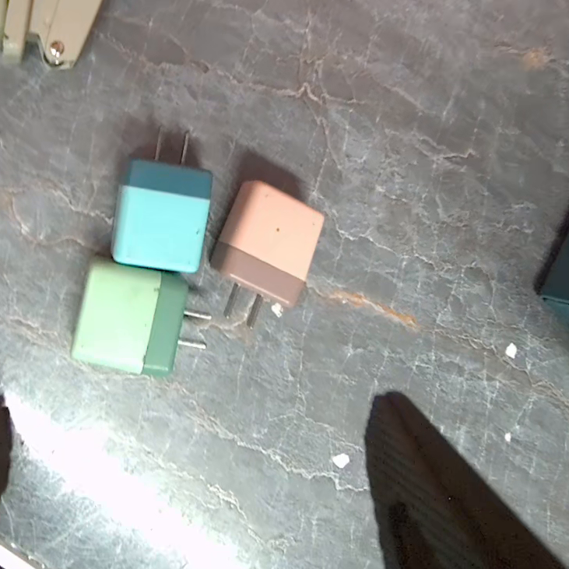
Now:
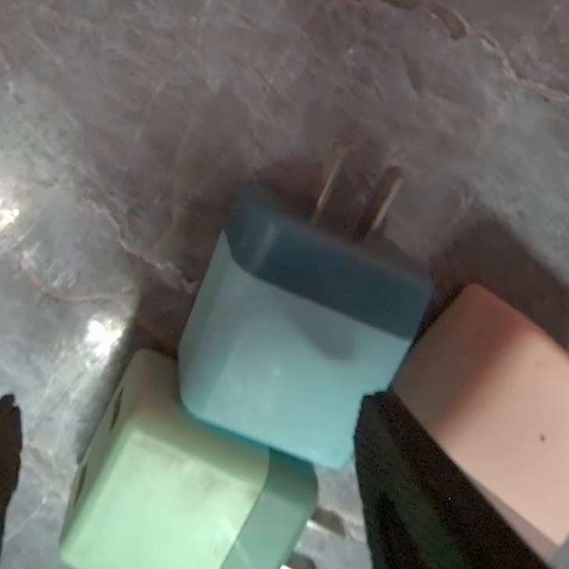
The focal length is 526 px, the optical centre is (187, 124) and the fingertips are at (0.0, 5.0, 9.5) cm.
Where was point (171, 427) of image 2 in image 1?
[112, 271]
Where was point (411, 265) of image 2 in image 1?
[204, 170]
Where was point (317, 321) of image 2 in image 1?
[168, 200]
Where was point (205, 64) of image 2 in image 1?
[93, 110]
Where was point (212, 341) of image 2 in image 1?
[123, 225]
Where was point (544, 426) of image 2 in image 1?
[277, 224]
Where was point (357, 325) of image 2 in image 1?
[186, 198]
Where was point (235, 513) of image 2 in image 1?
[150, 302]
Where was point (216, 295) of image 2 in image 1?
[120, 205]
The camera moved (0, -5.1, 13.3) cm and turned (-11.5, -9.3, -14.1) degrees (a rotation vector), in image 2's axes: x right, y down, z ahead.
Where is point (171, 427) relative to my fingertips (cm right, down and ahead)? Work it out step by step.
Same point in image 1: (112, 271)
Lens distortion: small
Corrected for the turn = (112, 271) rotated by (11.5, 9.3, 14.1) degrees = (179, 150)
Shift in y = 150 − 427 = -277 px
Pixels from centre = 150 − 124 = 26 px
Depth = (focal length × move down − pixels from centre × move ahead) / shift = (526 × (-5.1) − 26 × 13.3) / (-277) = (-2682.6 − 345.8) / (-277) = -3028.4 / (-277) = 10.9 cm
Right of the camera ≈ -0.3 cm
Down from the camera ≈ 5.9 cm
From the fingertips = (right, down, depth) − fingertips = (-0.3, 5.9, 10.9) − (0.0, 5.0, 9.5) = (-0.3, 0.9, 1.4) cm
Would the fingertips close on that exact spot? maybe
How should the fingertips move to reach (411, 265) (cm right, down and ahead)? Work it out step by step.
Same point in image 1: (204, 170)
Lens distortion: small
Corrected for the turn = (204, 170) rotated by (11.5, 9.3, 14.1) degrees = (291, 78)
Shift in y = 78 − 265 = -187 px
Pixels from centre = 78 − 124 = -46 px
Depth = (focal length × move down − pixels from centre × move ahead) / shift = (526 × (-5.1) − (-46) × 13.3) / (-187) = (-2682.6 − (-611.8)) / (-187) = -2070.8 / (-187) = 11.1 cm
Right of the camera ≈ 4.7 cm
Down from the camera ≈ 2.8 cm
From the fingertips = (right, down, depth) − fingertips = (4.7, 2.8, 11.1) − (0.0, 5.0, 9.5) = (4.7, -2.2, 1.6) cm
Would the fingertips close on that exact spot? no
